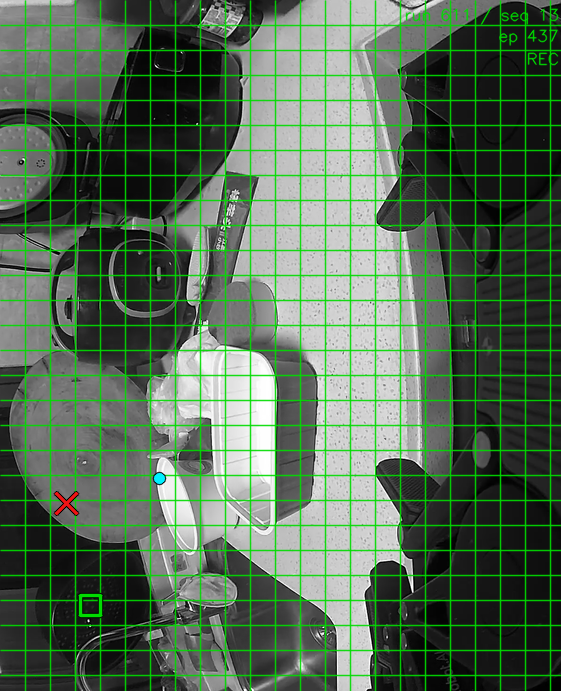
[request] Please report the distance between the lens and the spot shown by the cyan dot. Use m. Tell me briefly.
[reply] Estimated at 0.496 metres.
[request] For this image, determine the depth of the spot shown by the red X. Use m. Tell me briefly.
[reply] The camera is 0.548 metres from the spot shown by the red X.
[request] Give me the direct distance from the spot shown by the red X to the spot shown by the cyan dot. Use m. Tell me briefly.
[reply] It comes to 0.262 metres.
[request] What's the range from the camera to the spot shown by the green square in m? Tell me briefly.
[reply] 0.535 metres from the camera.
